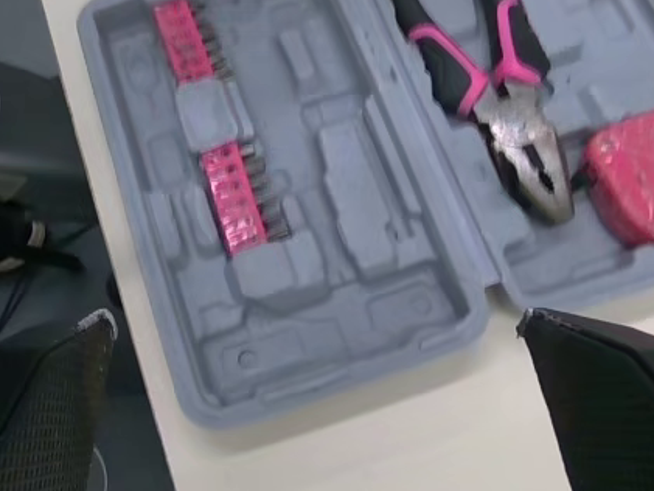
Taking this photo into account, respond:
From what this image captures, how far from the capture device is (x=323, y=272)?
0.239 meters

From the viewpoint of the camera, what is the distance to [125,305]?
0.811 ft

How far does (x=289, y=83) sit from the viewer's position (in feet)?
0.881

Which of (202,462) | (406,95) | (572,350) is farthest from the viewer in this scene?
(406,95)

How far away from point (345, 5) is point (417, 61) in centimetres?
4.0

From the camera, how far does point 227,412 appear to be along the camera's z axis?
21.9 centimetres

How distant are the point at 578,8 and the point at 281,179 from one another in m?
0.151

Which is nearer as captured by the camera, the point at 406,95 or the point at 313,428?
the point at 313,428

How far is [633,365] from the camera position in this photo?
0.243 feet

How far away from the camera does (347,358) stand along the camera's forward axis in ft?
0.759

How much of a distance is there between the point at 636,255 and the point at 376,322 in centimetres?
10.2

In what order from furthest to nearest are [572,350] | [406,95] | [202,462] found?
1. [406,95]
2. [202,462]
3. [572,350]

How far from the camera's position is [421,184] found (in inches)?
9.64

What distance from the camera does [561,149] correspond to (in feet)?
0.830

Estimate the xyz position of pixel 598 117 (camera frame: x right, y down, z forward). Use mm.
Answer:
(110, -52, 258)

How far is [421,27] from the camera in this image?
0.876 feet

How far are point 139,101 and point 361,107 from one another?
100 mm

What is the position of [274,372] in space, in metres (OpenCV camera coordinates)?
(-0.020, 0.049, 0.232)

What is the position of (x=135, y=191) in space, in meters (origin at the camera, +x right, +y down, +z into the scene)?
(-0.080, -0.022, 0.249)

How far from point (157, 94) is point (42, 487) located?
0.748 feet

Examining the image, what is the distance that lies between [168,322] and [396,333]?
88mm

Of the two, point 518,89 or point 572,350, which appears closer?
point 572,350

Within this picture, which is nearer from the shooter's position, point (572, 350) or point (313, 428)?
point (572, 350)
